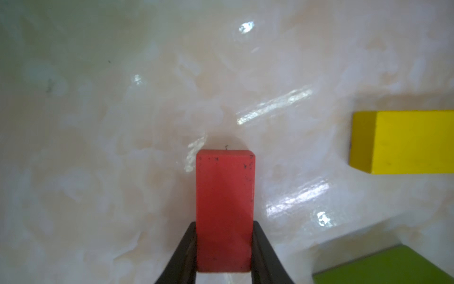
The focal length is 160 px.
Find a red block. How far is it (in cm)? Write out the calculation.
Position in the image: (224, 168)
Edge pixels: (196, 210), (253, 211)
Size in the image = √((253 - 196)² + (211 - 210)²) = 57 px
True size ≈ 2.8 cm
Depth = focal length · true size / size in the image = 160 · 2.8 / 57 = 7.9 cm
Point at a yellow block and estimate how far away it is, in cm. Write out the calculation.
Position in the image: (401, 142)
Edge pixels: (401, 111), (402, 173)
Size in the image = √((402 - 401)² + (173 - 111)²) = 62 px
True size ≈ 2.9 cm
Depth = focal length · true size / size in the image = 160 · 2.9 / 62 = 7.5 cm
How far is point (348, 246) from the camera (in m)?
0.099
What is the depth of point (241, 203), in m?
0.078
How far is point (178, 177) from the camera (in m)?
0.094
